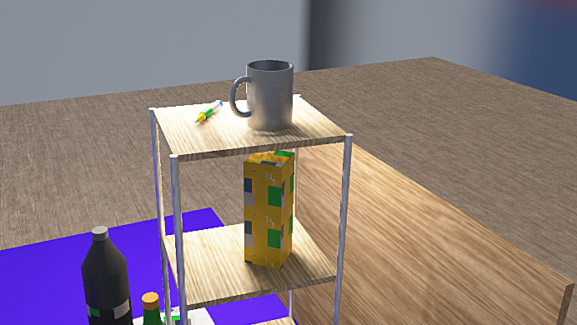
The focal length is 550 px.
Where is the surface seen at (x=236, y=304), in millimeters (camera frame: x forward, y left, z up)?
(1356, 127, -347)

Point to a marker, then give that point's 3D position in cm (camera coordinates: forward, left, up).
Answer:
(209, 111), at (94.7, 13.6, 8.8)

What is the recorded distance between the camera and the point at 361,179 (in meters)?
1.378

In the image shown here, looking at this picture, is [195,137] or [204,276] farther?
[204,276]

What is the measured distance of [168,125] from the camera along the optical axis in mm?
915

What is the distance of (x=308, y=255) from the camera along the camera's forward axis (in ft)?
3.465

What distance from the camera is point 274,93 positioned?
0.873 meters

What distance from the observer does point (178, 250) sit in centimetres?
85.9

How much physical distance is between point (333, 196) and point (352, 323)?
35.7 centimetres

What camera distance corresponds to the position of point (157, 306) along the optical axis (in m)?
1.006

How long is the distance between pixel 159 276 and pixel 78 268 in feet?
0.738

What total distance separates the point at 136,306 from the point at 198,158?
67.3cm

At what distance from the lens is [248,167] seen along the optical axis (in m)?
0.945

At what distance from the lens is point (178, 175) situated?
809mm

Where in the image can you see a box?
(268, 207)

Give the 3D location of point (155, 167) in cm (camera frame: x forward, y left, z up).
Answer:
(103.4, 25.1, -1.0)

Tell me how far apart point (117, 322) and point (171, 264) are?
0.207m
